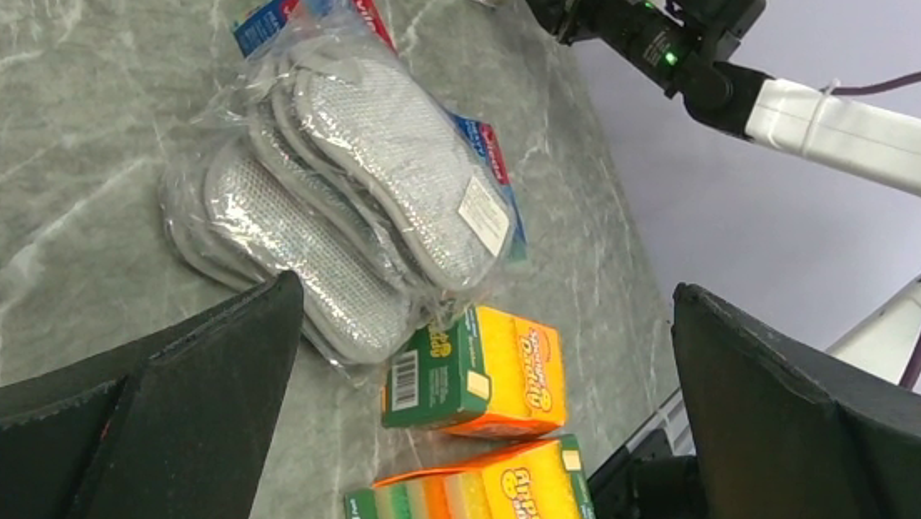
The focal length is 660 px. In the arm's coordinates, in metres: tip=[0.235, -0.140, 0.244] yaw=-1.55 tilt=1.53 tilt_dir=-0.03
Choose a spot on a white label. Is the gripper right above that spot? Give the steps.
White label: at (484, 214)
Going straight down, the gripper lands at: (47, 461)
Gap right in the picture ≈ 0.129 m
Gap up in the picture ≈ 0.148 m
Picture right, in the arm's axes = (cos(yaw), sin(yaw)) = (cos(-1.55), sin(-1.55)) = (0.021, -1.000)
Picture up, in the arm's axes = (-sin(yaw), cos(yaw)) = (1.000, 0.021)
Move = gap right × picture right + gap up × picture up = 0.129 × (0.021, -1.000) + 0.148 × (1.000, 0.021) = (0.151, -0.126) m
Goal = tip + move = (0.235, -0.140) + (0.151, -0.126) = (0.386, -0.266) m
Distance to move = √(0.151² + (-0.126)²) = 0.197 m
Lined up (within 0.02 m)? 0.197 ≥ 0.02, so no
